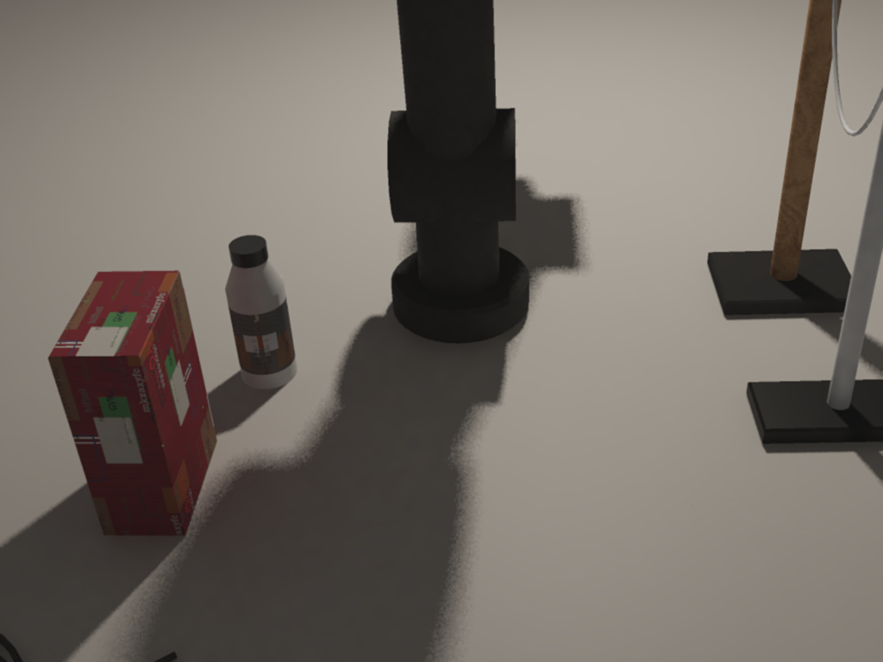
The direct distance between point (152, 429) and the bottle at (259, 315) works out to 0.176 meters.
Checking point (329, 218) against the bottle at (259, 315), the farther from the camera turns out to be point (329, 218).
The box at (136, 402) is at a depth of 0.713 meters.
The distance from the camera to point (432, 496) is 0.804 meters.
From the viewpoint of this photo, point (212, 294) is 1.045 meters away.
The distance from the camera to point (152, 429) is 0.726 meters.
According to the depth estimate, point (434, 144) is 0.873 meters from the camera.
